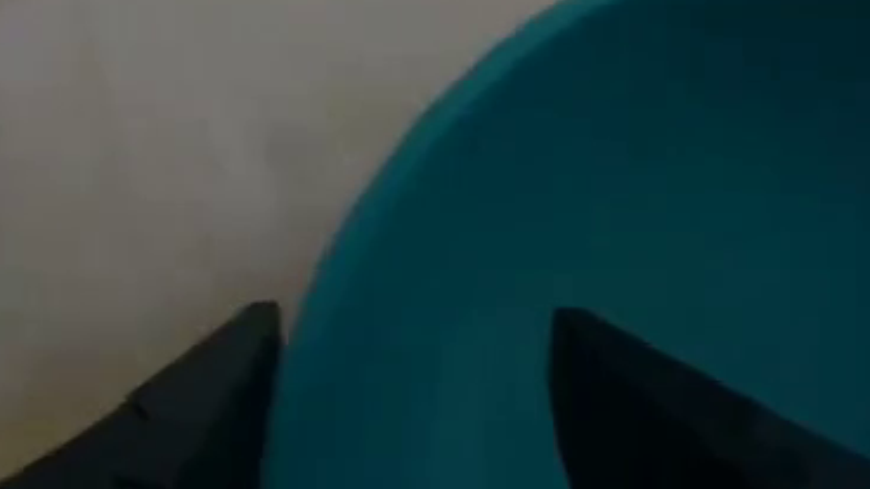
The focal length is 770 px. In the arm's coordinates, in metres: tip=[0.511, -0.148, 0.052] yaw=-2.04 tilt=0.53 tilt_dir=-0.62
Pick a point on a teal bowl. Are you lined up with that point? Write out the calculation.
Teal bowl: pixel (748, 159)
Going straight down, the gripper lands at: (388, 337)
Gap right in the picture ≈ 0.062 m
Gap up in the picture ≈ 0.029 m
Picture right, in the arm's axes = (cos(yaw), sin(yaw)) = (cos(-2.04), sin(-2.04)) = (-0.452, -0.892)
Picture up, in the arm's axes = (-sin(yaw), cos(yaw)) = (0.892, -0.452)
Move = gap right × picture right + gap up × picture up = 0.062 × (-0.452, -0.892) + 0.029 × (0.892, -0.452) = (-0.002, -0.068) m
New position = tip + move = (0.511, -0.148) + (-0.002, -0.068) = (0.509, -0.216) m
Length of the move = √((-0.002)² + (-0.068)²) = 0.068 m
Lined up (within 0.02 m)? 0.068 ≥ 0.02, so no
